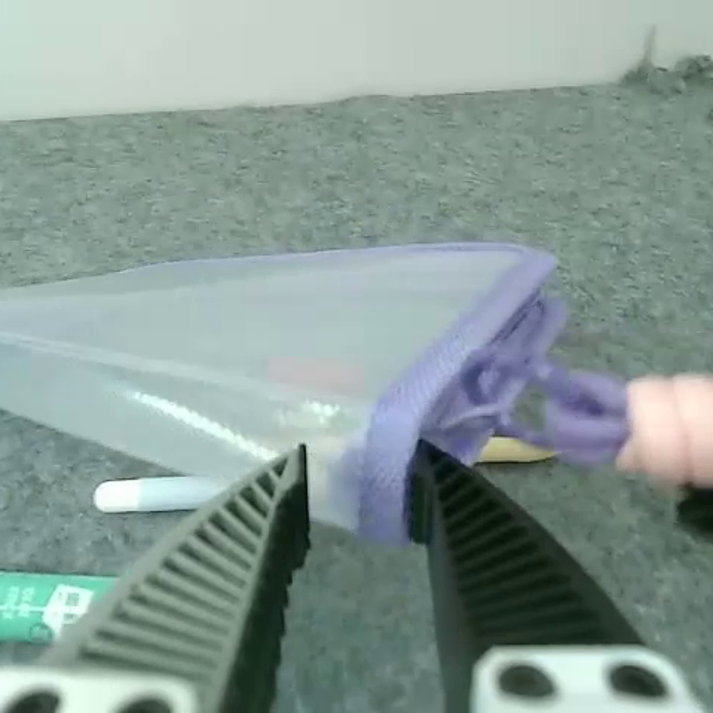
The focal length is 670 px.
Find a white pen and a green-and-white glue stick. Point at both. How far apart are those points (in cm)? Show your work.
White pen: at (164, 490), depth ≈ 23.9 cm
Green-and-white glue stick: at (2, 605), depth ≈ 19.2 cm
Gap across the image ≈ 4.0 cm
Depth gap = 23.9 - 19.2 = 4.7 cm
Total distance = √(gap across the image² + depth gap²) = √(4.0² + 4.7²) = 6.2 cm
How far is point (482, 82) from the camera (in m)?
0.559
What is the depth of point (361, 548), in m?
0.246
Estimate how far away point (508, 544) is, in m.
0.099
